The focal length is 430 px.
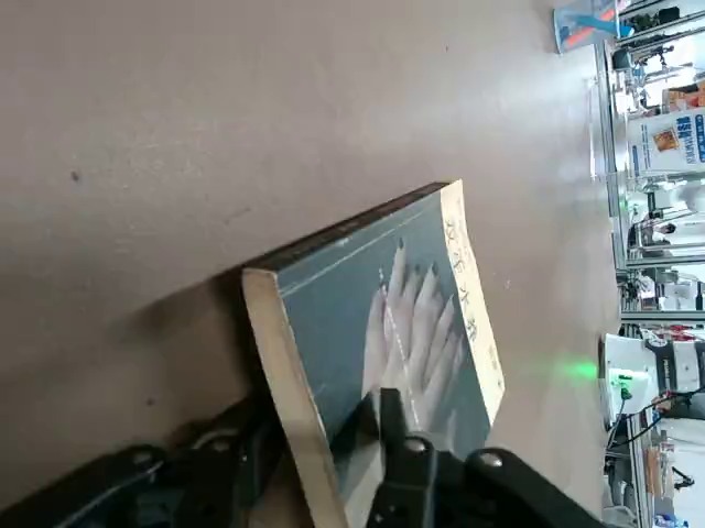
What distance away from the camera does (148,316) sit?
0.406 feet

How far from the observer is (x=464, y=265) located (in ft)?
0.94

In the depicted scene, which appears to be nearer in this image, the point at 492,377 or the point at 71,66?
the point at 71,66

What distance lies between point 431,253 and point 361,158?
0.207 ft

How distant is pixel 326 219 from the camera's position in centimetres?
19.6

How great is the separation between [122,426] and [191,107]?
10.0cm

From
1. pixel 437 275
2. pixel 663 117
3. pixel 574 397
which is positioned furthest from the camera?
pixel 663 117

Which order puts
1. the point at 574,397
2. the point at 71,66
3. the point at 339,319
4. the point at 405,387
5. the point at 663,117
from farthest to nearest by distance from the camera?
the point at 663,117 → the point at 574,397 → the point at 405,387 → the point at 339,319 → the point at 71,66

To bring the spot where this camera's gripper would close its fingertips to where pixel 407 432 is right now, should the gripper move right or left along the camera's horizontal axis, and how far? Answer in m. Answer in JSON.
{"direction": "right", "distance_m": 0.023}

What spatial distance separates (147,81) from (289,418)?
0.11m

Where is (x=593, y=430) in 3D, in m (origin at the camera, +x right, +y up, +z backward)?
(0.485, -0.327, -0.861)

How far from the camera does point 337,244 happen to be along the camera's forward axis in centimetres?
15.0

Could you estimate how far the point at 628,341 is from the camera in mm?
1050

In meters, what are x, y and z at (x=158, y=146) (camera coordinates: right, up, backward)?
(-0.060, 0.038, -0.130)

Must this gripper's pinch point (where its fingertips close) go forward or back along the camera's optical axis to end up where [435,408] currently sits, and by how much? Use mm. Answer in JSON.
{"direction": "forward", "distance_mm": 56}

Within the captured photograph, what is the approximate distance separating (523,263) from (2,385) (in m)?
0.47

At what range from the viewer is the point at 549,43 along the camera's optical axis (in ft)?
2.39

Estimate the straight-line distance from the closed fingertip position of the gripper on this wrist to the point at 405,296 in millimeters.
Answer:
66

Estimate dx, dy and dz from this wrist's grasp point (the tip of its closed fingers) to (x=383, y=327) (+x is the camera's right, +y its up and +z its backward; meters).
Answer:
(0.020, 0.027, -0.018)

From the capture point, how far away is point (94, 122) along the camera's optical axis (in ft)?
0.38

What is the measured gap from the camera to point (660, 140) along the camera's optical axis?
112.4 centimetres

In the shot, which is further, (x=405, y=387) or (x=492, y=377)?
(x=492, y=377)

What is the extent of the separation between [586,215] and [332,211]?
0.98 meters

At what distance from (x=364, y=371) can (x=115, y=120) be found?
0.11 metres

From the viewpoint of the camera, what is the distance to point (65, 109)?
0.11 metres

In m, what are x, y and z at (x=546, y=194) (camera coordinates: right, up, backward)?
(0.279, 0.110, -0.618)

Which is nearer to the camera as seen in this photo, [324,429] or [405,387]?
[324,429]
